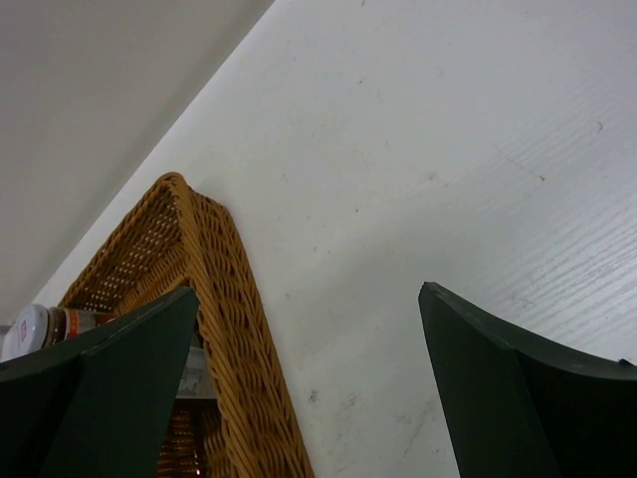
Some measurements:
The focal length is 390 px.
Determine the left-right offset of the wicker tray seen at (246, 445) from the fingertips.
A: 37 mm to the left
B: 37 mm to the right
A
